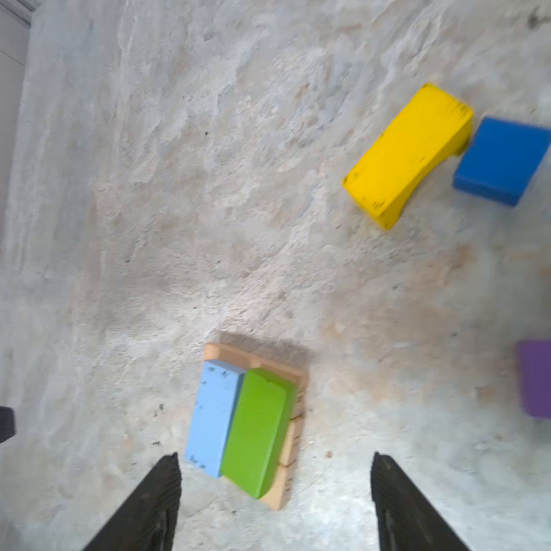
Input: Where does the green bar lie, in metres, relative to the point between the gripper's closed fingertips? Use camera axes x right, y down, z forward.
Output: (-0.003, 0.003, 0.079)
